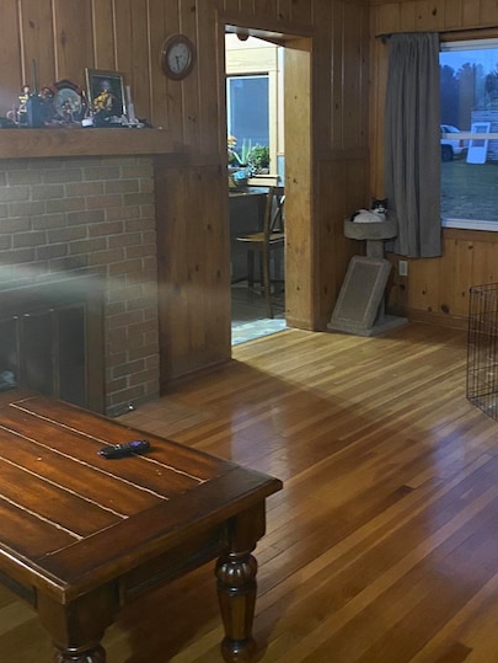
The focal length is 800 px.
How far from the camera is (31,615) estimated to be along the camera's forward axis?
8.08 feet

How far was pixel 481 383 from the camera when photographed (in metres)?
4.43

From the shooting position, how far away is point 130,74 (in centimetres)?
398

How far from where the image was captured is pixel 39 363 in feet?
11.9

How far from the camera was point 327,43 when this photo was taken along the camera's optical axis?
17.1 ft

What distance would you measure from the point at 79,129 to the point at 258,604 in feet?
6.95

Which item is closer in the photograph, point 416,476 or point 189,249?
point 416,476

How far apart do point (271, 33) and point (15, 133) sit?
7.20 feet

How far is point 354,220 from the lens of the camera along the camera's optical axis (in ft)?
18.2

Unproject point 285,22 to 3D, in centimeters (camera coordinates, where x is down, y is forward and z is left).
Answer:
(-192, 482, -23)

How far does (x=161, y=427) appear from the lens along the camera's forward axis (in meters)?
3.86

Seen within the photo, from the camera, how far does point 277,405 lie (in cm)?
413

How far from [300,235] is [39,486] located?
3658 millimetres

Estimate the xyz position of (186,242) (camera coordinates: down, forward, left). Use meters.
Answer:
(-0.50, 4.47, 0.35)

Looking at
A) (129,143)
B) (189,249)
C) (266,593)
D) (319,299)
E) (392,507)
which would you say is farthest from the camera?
(319,299)

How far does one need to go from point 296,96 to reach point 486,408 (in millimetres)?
2448

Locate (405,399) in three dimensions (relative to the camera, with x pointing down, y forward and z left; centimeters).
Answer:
(35, 419, -82)

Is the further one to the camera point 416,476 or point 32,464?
point 416,476

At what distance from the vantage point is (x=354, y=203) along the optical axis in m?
5.75

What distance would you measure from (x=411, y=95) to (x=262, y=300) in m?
2.11

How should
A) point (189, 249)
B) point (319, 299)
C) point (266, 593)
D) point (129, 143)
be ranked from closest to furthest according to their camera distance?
point (266, 593)
point (129, 143)
point (189, 249)
point (319, 299)

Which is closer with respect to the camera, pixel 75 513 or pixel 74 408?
pixel 75 513

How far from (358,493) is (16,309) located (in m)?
1.62
